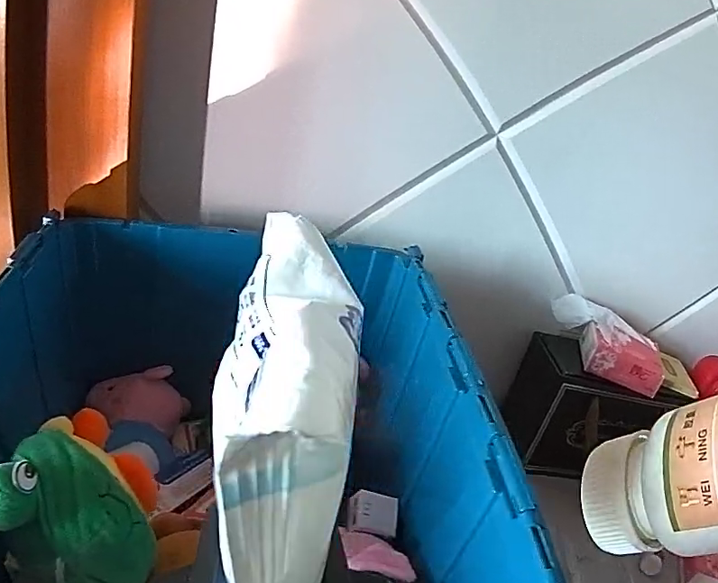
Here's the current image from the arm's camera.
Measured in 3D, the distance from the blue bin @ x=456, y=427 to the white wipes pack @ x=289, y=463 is 0.348 metres.
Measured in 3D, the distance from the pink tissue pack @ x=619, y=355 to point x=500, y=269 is 0.205 metres.
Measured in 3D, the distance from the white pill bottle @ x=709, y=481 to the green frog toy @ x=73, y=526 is 0.295 metres.
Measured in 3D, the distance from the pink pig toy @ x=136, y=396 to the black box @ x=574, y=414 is 0.577 metres.
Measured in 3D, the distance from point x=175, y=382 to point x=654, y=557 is 0.696 metres.
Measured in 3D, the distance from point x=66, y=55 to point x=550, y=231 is 0.641 metres.
